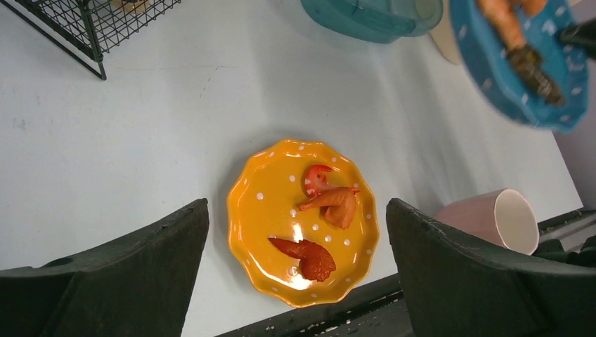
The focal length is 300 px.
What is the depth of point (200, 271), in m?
0.32
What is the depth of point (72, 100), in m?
0.31
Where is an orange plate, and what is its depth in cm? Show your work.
Pixel: (266, 196)
Edge pixels: (301, 142), (305, 306)
Size in the image = √((305 - 301)² + (306 - 142)²) = 164 px
Actual size ≈ 19.3 cm
Distance = focal length · actual size / size in the image = 300 · 19.3 / 164 = 35.3 cm
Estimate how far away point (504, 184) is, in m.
0.56
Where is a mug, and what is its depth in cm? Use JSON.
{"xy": [493, 215], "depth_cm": 35.9}
